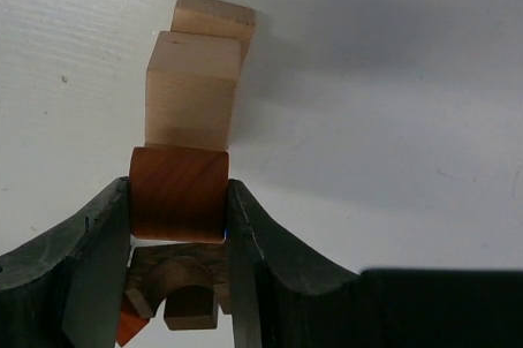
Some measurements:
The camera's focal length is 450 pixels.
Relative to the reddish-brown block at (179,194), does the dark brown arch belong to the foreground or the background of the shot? the background
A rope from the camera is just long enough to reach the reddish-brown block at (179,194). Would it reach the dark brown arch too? no
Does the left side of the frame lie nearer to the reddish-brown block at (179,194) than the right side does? yes
